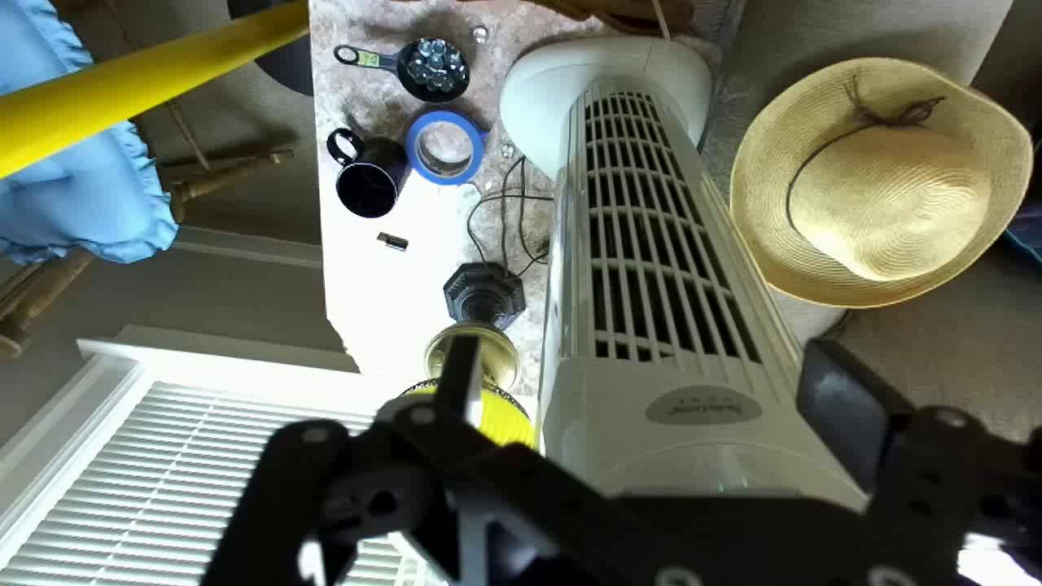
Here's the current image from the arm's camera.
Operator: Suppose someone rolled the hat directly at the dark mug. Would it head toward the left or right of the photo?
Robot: left
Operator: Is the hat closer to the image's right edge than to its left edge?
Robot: yes
